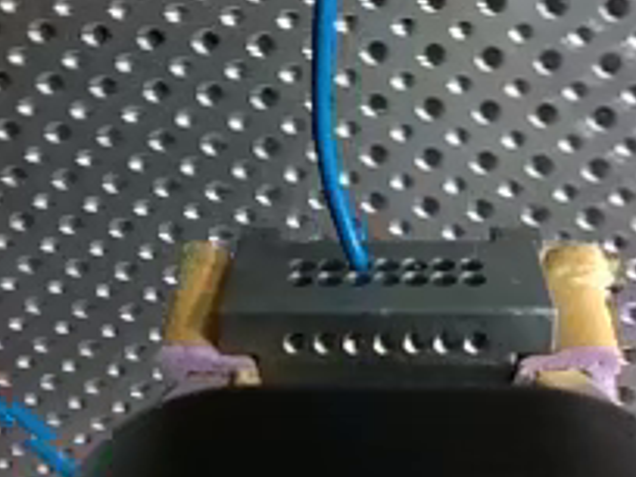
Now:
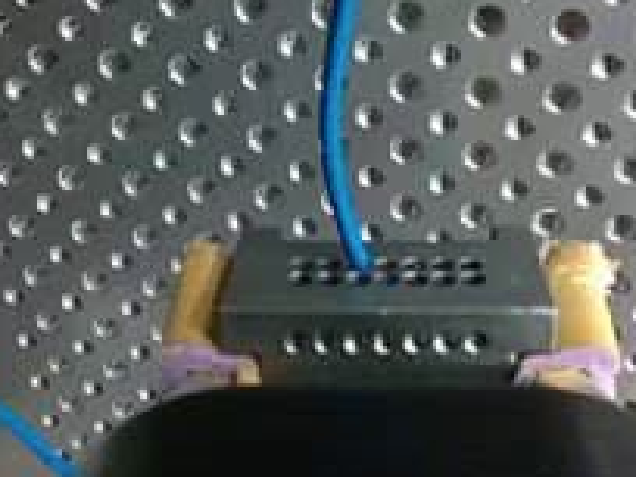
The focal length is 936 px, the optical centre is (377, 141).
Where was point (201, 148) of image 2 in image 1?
[135, 323]
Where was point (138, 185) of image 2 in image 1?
[90, 348]
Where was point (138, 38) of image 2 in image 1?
[95, 251]
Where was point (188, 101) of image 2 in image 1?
[127, 292]
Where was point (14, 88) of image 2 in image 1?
[7, 282]
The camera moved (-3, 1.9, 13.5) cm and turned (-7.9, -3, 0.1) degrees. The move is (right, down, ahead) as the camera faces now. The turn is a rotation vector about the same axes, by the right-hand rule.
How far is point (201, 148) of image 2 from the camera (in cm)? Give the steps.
Same point in image 1: (135, 323)
Lens distortion: small
Without the rotation = (135, 323) rotated by (7.9, 3, -0.1) degrees = (190, 191)
Disparity in y = 191 - 148 = 43 px
Pixels from centre = 191 - 141 = 50 px
Depth = (focal length * move down - pixels from centre * move ahead) / disparity = (936 * 1.9 - 50 * 13.5) / 43 = (1778.4 - 675) / 43 = 1103.4 / 43 = 25.7 cm
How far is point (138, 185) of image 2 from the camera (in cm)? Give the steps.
Same point in image 1: (90, 348)
Lens distortion: small
Without the rotation = (90, 348) rotated by (7.9, 3, -0.1) degrees = (148, 214)
Disparity in y = 214 - 185 = 29 px
Pixels from centre = 214 - 141 = 73 px
Depth = (focal length * move down - pixels from centre * move ahead) / disparity = (936 * 1.9 - 73 * 13.5) / 29 = (1778.4 - 985.5) / 29 = 792.9 / 29 = 27.3 cm
